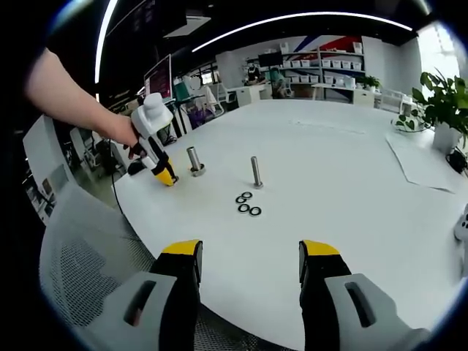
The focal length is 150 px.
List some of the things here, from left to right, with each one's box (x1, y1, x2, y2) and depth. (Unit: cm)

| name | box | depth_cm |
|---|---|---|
| white desk | [116, 99, 468, 350] | 30.2 |
| silver metal bolt | [186, 146, 205, 177] | 35.0 |
| silver metal bolt | [251, 156, 263, 189] | 28.0 |
| black monitor | [258, 52, 283, 67] | 309.2 |
| white storage bin | [322, 59, 331, 67] | 342.4 |

